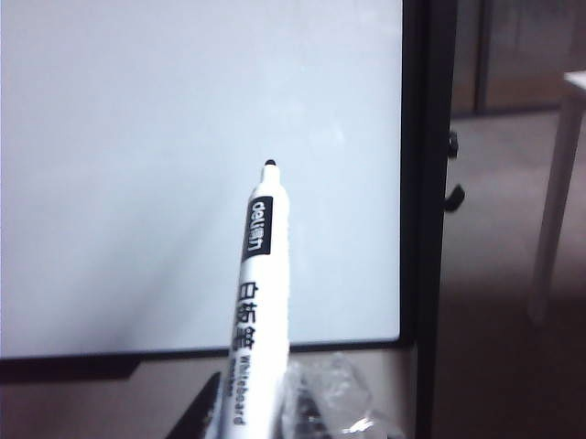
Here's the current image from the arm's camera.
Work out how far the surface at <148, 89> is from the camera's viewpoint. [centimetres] Its depth is about 34.6 cm.
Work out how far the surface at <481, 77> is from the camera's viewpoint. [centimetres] Its depth is about 280.4 cm.
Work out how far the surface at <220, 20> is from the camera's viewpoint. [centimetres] Its depth is about 32.1 cm.
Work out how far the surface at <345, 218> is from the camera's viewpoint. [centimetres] Its depth is about 41.0 cm.
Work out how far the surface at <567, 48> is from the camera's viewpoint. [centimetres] Its depth is about 268.1 cm.
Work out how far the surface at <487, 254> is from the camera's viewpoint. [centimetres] Its depth is about 166.1 cm.
